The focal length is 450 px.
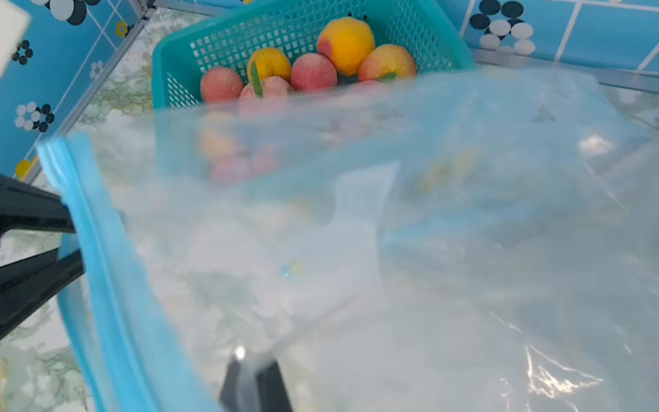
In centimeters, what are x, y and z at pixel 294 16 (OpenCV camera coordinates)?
(-4.8, -24.9, 60.4)

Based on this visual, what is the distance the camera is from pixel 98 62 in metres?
0.732

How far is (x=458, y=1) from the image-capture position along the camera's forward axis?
1.936ft

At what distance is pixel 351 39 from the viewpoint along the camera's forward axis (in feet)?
1.900

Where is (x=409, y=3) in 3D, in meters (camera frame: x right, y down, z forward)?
(0.096, -0.237, 0.560)

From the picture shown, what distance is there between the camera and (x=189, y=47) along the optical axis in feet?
1.939

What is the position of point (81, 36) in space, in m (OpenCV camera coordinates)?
(-0.426, -0.272, 0.679)

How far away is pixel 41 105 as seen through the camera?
2.136ft

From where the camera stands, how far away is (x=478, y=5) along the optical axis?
0.587 metres

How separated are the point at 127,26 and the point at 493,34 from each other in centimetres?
61.7

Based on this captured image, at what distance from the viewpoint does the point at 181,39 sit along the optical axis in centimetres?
57.4

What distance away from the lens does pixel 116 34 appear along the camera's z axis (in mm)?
746

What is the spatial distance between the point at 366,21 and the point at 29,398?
2.013 feet

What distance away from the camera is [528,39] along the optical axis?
0.611 metres
